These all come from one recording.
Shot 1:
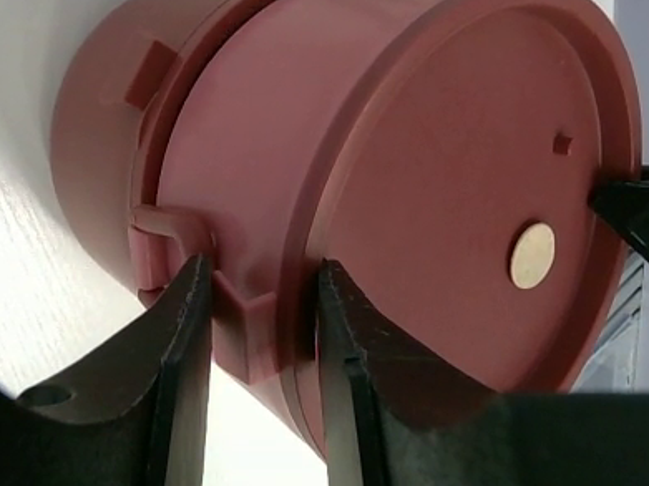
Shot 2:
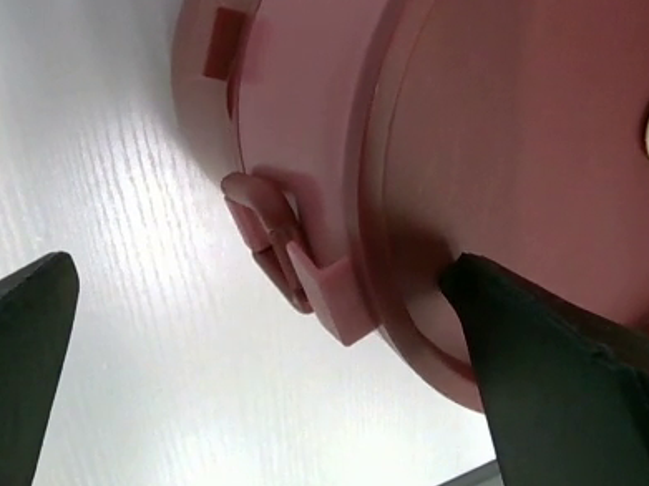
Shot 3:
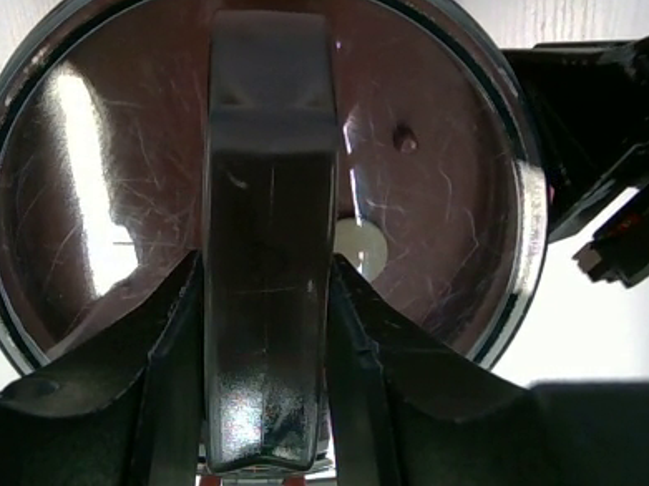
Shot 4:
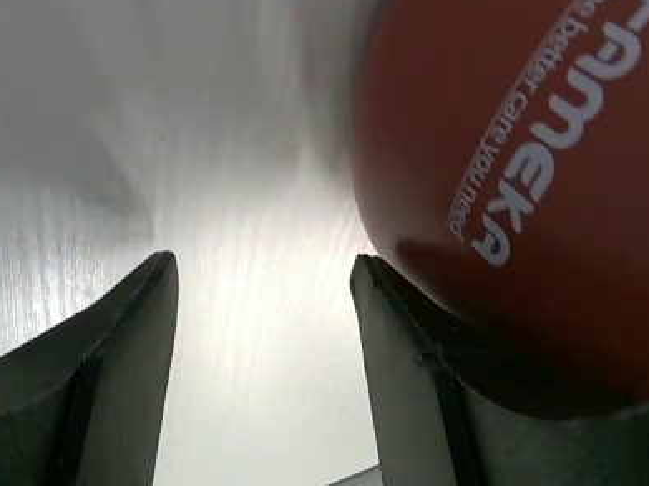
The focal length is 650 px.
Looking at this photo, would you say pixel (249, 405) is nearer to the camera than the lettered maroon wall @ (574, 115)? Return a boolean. false
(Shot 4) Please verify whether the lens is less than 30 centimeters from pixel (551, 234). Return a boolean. true
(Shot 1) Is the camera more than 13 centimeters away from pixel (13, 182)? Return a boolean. true
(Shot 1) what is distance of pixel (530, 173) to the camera About 19.4 centimeters.
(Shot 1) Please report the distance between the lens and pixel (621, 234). Close to 21.9 centimeters.
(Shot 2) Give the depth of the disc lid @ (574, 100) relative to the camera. About 15.6 centimeters from the camera.
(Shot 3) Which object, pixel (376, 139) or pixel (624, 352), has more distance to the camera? Probably pixel (624, 352).
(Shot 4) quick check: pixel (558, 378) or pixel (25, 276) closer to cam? The nearer one is pixel (558, 378).
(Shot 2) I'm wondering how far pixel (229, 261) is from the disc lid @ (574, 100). About 18.9 centimeters, straight-line.
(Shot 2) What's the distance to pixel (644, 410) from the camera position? That's 8.1 centimeters.
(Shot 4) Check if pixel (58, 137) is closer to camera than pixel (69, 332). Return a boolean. false
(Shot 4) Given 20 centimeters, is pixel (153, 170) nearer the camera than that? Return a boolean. true
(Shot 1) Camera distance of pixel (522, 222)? I'd estimate 19.9 centimeters.
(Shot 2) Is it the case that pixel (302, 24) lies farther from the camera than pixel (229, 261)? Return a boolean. false
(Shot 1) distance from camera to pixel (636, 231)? The camera is 21.6 centimeters from pixel (636, 231).
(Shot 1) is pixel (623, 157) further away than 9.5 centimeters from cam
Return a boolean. true
